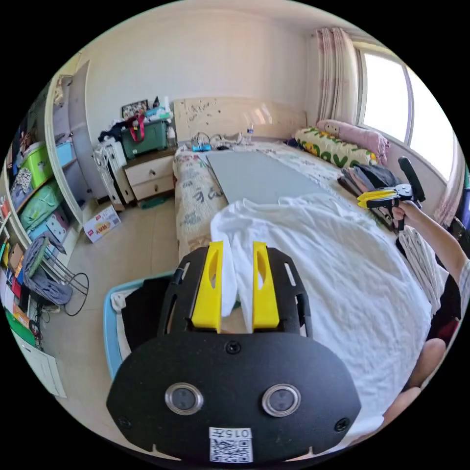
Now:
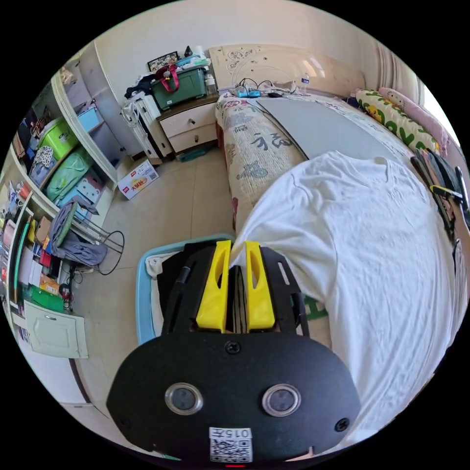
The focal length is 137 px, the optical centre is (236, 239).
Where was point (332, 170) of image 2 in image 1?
[246, 211]
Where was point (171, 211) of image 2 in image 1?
[132, 256]
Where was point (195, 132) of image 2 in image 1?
[155, 182]
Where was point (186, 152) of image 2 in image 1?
[146, 200]
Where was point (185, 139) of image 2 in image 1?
[146, 188]
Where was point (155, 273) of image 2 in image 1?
[119, 308]
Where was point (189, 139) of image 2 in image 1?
[150, 188]
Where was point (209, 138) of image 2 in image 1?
[167, 188]
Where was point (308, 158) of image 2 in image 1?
[230, 205]
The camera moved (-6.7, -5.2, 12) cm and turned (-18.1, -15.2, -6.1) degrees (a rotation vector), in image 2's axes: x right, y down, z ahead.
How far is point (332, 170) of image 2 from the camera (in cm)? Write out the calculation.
Match in image 1: (246, 211)
Lens distortion: too large to triangulate
Depth by eye: about 25.7 cm
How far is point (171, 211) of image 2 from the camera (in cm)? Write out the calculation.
Match in image 1: (132, 256)
Lens distortion: too large to triangulate
Depth by eye: about 104.4 cm
